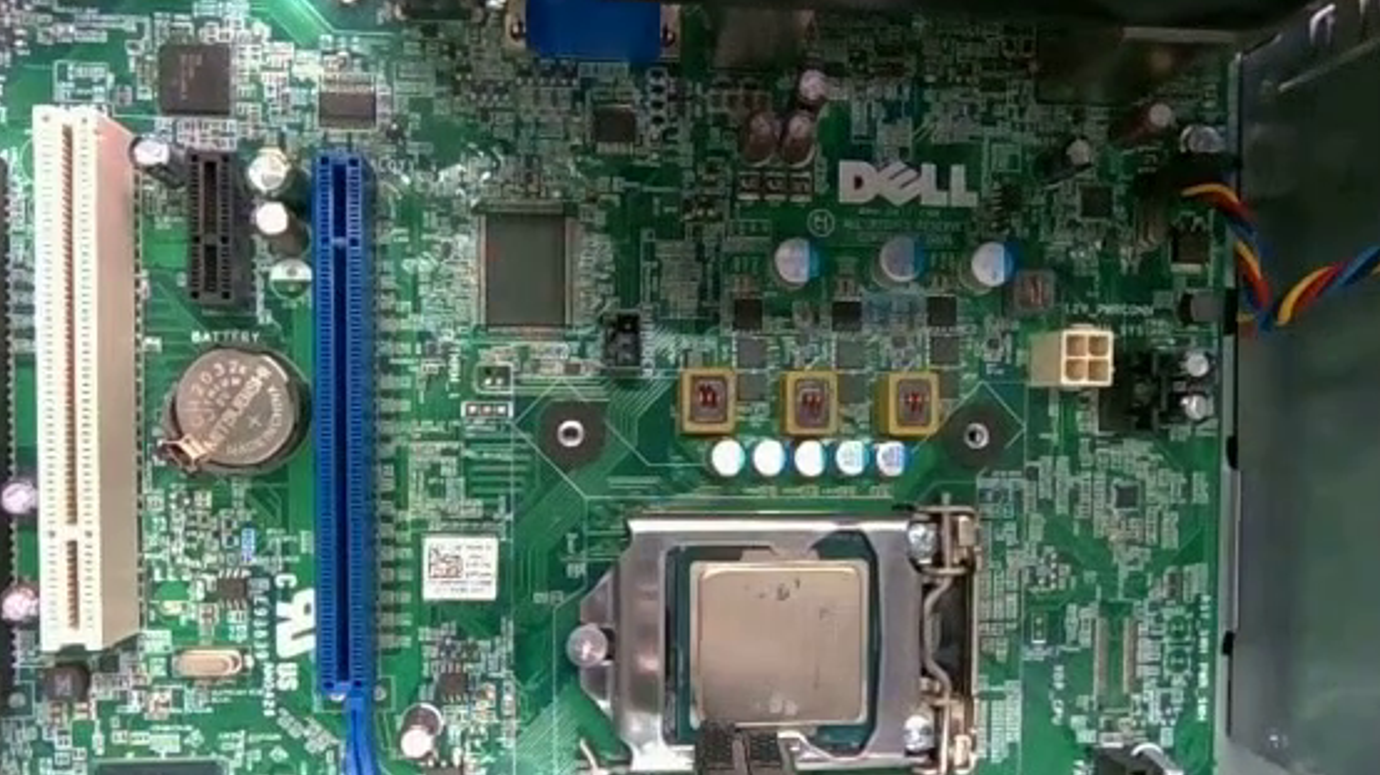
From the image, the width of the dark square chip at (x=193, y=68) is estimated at 1.2 centimeters.
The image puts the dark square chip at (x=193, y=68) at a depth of 16.9 centimeters.
